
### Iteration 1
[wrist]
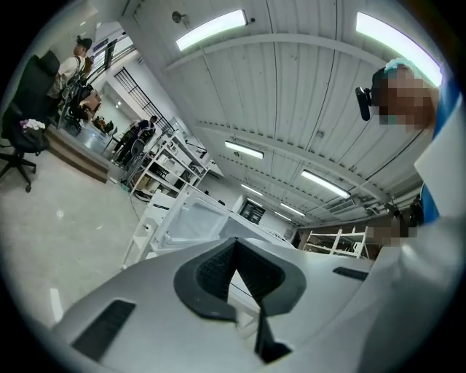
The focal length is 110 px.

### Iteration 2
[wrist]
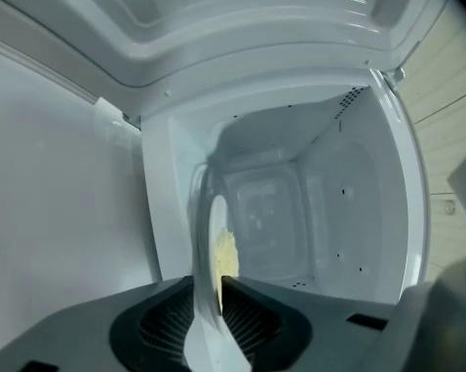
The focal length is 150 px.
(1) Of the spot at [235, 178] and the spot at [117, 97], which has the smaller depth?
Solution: The spot at [117, 97]
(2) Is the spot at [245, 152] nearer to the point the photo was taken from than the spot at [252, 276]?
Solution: Yes
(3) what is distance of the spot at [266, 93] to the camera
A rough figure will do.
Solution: About 0.1 meters
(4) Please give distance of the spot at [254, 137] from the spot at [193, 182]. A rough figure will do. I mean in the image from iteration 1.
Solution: About 2.7 meters
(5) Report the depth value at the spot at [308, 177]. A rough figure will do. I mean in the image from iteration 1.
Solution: About 2.1 meters
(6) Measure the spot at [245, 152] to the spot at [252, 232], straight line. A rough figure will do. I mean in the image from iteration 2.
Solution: About 0.2 meters
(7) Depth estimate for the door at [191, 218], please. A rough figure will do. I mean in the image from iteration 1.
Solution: About 0.4 meters
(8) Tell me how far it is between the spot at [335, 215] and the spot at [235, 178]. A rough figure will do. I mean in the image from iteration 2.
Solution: About 0.2 meters
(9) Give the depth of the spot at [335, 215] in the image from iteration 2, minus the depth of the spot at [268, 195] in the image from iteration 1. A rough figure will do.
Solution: -4.5 meters
